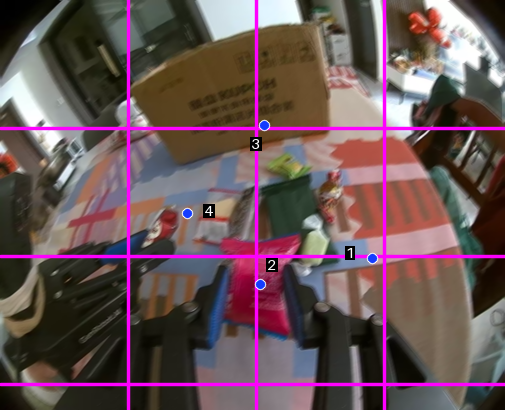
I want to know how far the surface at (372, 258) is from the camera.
Maybe 138 millimeters.
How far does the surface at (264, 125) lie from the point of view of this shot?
226 millimeters, roughly.
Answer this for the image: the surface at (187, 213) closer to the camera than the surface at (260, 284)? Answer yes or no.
no
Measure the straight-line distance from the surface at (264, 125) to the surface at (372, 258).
About 193 millimeters, straight-line.
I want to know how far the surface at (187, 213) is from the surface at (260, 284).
Around 143 millimeters, point to point.
